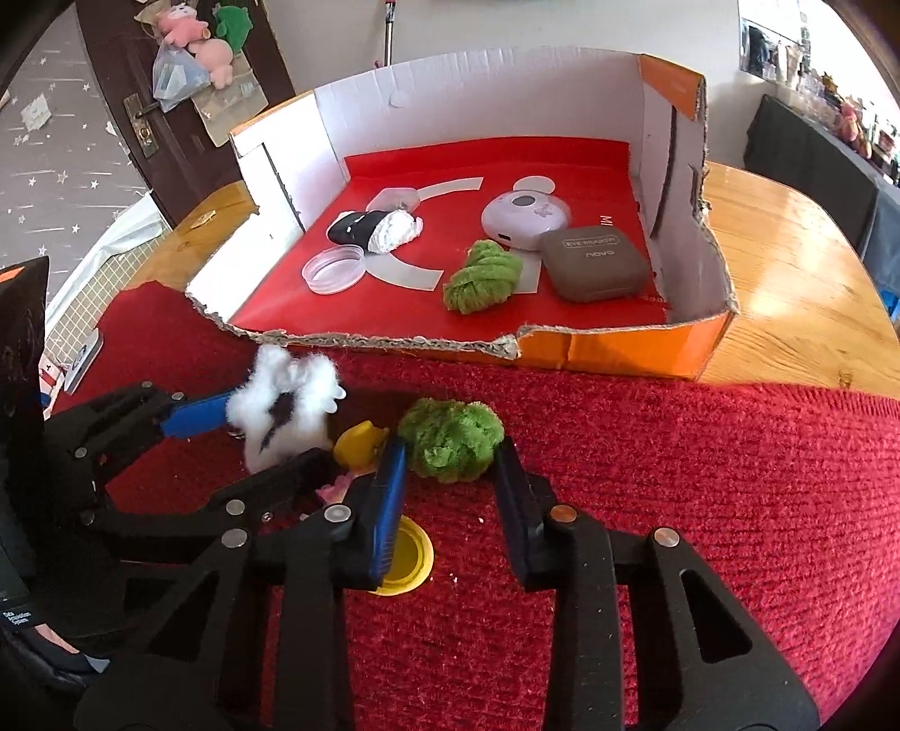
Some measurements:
Identify whichever of the shallow cardboard box and the soft green ball at x=454, y=437 lies farther from the camera.
=> the shallow cardboard box
What does the soft green ball at x=454, y=437 measure across?
=> roughly 1.2 in
Estimate how far the shallow cardboard box at x=648, y=102 lies from the soft green ball at x=454, y=437 in the physical scene.
=> roughly 9.6 in
